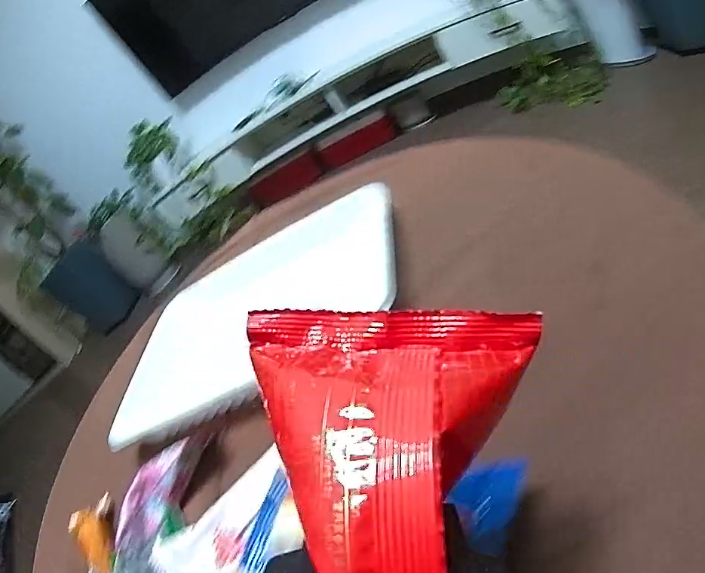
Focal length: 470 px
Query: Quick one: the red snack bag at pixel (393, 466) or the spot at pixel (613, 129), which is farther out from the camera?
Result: The spot at pixel (613, 129).
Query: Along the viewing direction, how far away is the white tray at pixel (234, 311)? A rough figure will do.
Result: About 17 in.
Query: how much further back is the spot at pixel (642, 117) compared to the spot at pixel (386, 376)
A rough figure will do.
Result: About 43 in.
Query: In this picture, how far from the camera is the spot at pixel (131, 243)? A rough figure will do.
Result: About 85 in.
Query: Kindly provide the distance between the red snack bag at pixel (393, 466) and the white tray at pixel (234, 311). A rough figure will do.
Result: About 15 in.
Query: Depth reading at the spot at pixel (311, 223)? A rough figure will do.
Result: About 17 in.
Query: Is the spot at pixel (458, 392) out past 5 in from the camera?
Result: No.
